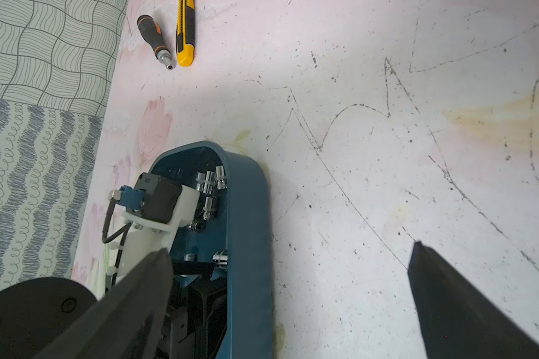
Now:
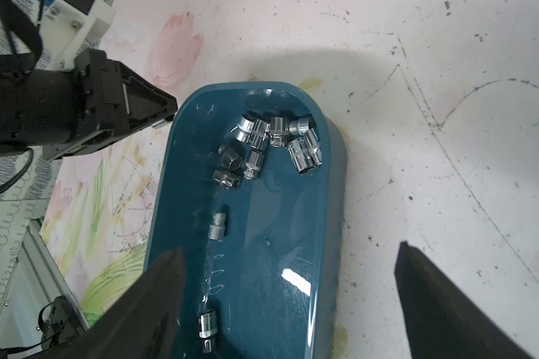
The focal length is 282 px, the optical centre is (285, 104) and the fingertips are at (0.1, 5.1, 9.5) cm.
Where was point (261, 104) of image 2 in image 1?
[211, 158]
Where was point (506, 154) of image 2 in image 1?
[358, 159]
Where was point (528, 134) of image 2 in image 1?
[368, 141]
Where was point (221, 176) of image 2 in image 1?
[188, 222]
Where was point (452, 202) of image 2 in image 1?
[333, 202]
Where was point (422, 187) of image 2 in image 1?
[316, 196]
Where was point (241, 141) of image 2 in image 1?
[199, 191]
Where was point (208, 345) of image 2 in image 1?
out of view
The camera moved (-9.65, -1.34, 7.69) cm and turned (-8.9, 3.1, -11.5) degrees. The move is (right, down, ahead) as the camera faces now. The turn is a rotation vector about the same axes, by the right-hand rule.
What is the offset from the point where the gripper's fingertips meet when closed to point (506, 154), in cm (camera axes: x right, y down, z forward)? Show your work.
Match in image 1: (358, 159)
Lens distortion: small
Without the rotation = (358, 159) rotated by (8.9, -3.1, 11.5) degrees = (333, 126)
Shift in x = 333 - 506 = -173 px
Pixels from centre = 333 - 285 = 48 px
Depth = (focal length * move right - pixels from centre * move ahead) / shift = (282 * (-9.65) - 48 * 7.69) / (-173) = (-2721.3 - 369.12) / (-173) = -3090.42 / (-173) = 17.9 cm
Right of the camera: about 14.1 cm
Down from the camera: about 3.0 cm
From the fingertips = (right, down, depth) - fingertips = (14.1, 3.0, 17.9) - (0.1, 5.1, 9.5) = (14.0, -2.1, 8.4) cm
Is that point where the fingertips would close? no
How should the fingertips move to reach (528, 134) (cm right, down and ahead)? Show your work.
Match in image 1: (368, 141)
Lens distortion: small
Without the rotation = (368, 141) rotated by (8.9, -3.1, 11.5) degrees = (346, 111)
Shift in x = 346 - 528 = -182 px
Pixels from centre = 346 - 285 = 61 px
Depth = (focal length * move right - pixels from centre * move ahead) / shift = (282 * (-9.65) - 61 * 7.69) / (-182) = (-2721.3 - 469.09) / (-182) = -3190.39 / (-182) = 17.5 cm
Right of the camera = (x - centre x) * depth / focal length = (528 - 285) * 17.5 / 282 = 15.1 cm
Down from the camera = (y - centre y) * depth / focal length = (134 - 104) * 17.5 / 282 = 1.9 cm
From the fingertips = (right, down, depth) - fingertips = (15.1, 1.9, 17.5) - (0.1, 5.1, 9.5) = (15.0, -3.2, 8.0) cm
Is that point where the fingertips would close? no
